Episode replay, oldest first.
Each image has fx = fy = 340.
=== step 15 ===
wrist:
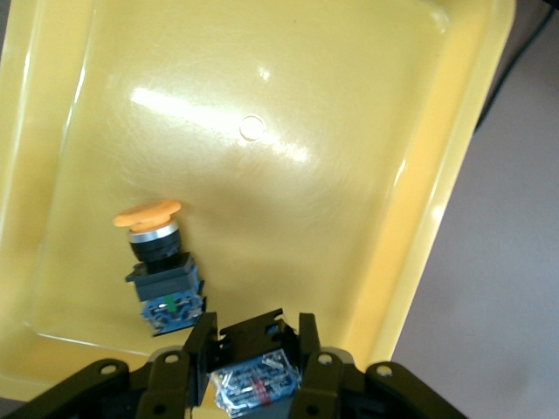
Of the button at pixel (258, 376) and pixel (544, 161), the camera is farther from pixel (544, 161).
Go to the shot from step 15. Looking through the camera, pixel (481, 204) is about 25.3 centimetres away.
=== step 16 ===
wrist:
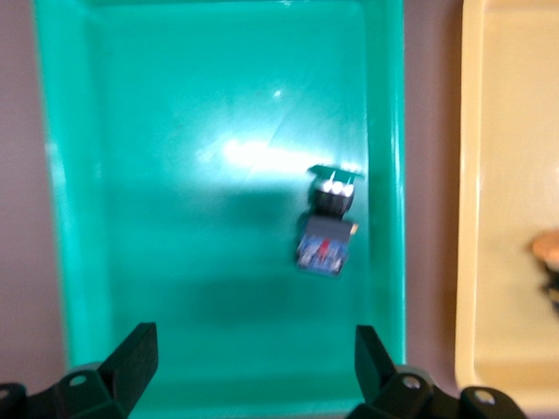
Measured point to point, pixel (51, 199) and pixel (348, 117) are 23.9 centimetres apart.
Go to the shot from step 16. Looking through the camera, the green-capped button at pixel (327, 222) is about 24.2 centimetres away.
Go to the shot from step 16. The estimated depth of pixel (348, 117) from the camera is 26.2 centimetres.
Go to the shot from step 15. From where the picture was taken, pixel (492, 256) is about 26.1 centimetres away.
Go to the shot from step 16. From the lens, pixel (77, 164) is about 24.6 centimetres away.
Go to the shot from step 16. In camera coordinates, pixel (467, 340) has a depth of 25.5 centimetres.
